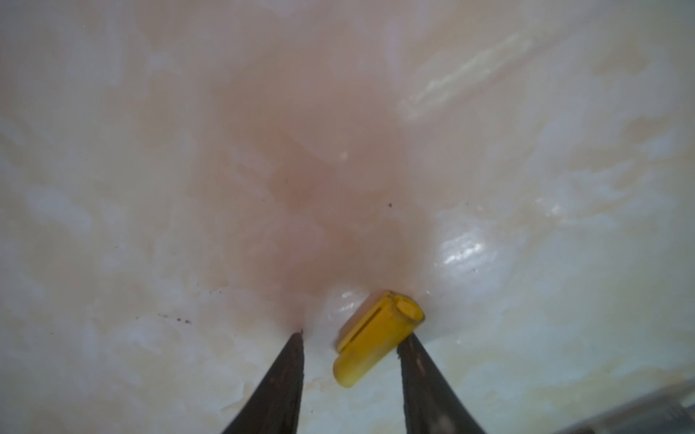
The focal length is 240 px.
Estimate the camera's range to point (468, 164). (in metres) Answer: 0.07m
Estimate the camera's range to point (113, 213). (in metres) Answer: 0.09m
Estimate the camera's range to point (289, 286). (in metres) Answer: 0.09m
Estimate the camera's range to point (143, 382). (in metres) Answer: 0.12m
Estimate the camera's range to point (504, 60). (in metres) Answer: 0.06m
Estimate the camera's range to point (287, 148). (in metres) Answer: 0.08m
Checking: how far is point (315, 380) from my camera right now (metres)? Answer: 0.11m
